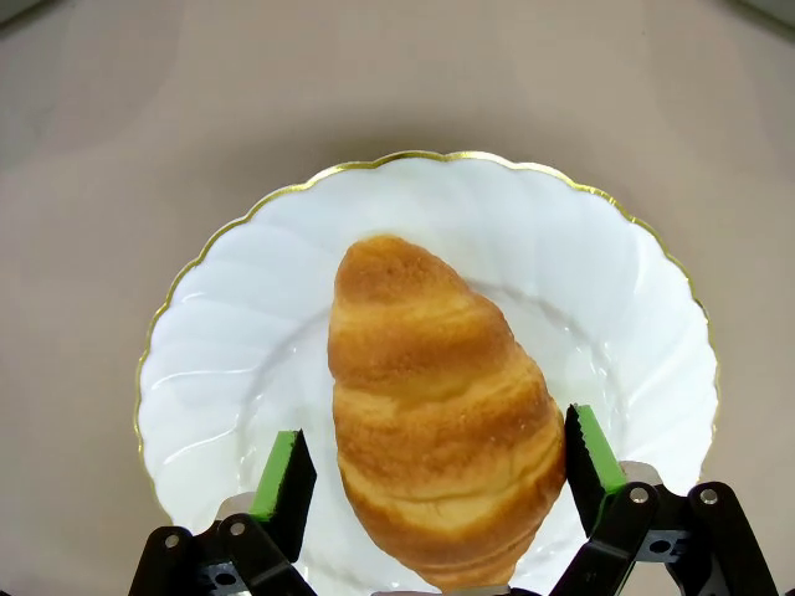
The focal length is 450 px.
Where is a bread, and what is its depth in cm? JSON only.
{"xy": [435, 410], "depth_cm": 10.9}
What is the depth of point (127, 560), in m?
0.190
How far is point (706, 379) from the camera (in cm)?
13.9
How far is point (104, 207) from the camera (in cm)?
13.5
